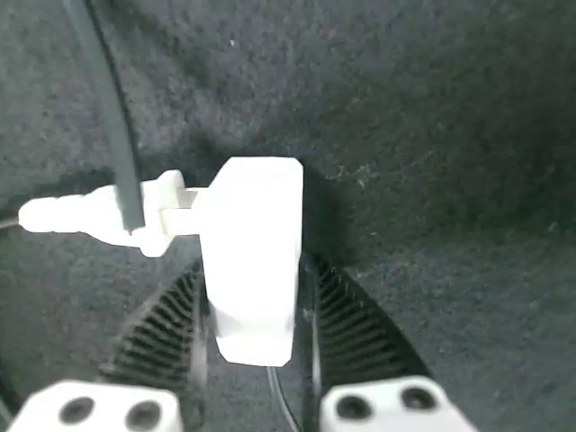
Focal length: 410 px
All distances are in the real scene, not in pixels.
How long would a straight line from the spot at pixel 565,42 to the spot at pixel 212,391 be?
15.9 centimetres

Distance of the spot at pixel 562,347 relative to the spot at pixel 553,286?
2.8 centimetres

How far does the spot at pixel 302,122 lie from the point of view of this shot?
10.4 centimetres

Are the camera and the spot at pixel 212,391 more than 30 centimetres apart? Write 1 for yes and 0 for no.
0

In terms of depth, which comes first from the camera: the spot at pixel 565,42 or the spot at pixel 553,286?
the spot at pixel 565,42

